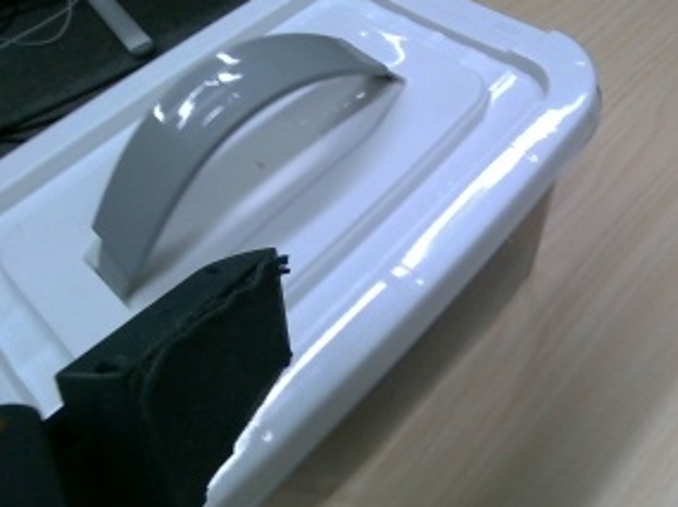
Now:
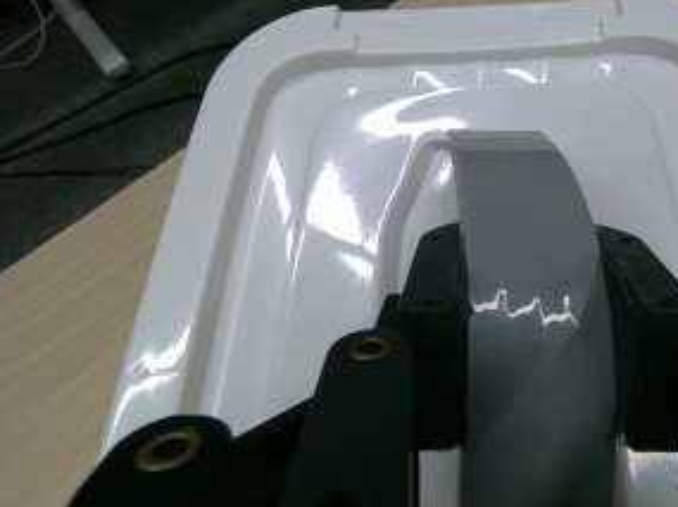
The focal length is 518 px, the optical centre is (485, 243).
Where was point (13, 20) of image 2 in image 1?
[39, 3]
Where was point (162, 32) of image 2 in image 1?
[184, 16]
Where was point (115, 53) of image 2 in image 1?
[139, 32]
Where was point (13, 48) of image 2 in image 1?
[38, 28]
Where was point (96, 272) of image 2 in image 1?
hidden
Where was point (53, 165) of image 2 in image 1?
hidden
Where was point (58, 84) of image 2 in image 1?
[82, 60]
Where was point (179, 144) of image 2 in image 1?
hidden
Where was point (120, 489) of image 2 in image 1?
on the gripper
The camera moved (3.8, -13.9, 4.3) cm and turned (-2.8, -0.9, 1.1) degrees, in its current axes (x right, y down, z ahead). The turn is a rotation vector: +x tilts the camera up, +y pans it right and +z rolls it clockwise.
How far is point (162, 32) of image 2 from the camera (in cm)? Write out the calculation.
Match in image 1: (184, 16)
Lens distortion: small
Corrected for the turn = (184, 16) rotated by (2.8, 0.9, -1.1) degrees = (184, -7)
Parallax in y = -7 - 32 = -39 px
Pixels from centre = -7 - 243 = -250 px
Depth = (focal length * move down - pixels from centre * move ahead) / parallax = (518 * (-13.9) - (-250) * 4.3) / (-39) = (-7200.2 - (-1075)) / (-39) = -6125.2 / (-39) = 157.1 cm
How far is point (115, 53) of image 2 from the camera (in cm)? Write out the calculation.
Match in image 1: (139, 32)
Lens distortion: small
Corrected for the turn = (139, 32) rotated by (2.8, 0.9, -1.1) degrees = (139, 11)
Parallax in y = 11 - 53 = -42 px
Pixels from centre = 11 - 243 = -232 px
Depth = (focal length * move down - pixels from centre * move ahead) / parallax = (518 * (-13.9) - (-232) * 4.3) / (-42) = (-7200.2 - (-997.6)) / (-42) = -6202.6 / (-42) = 147.7 cm
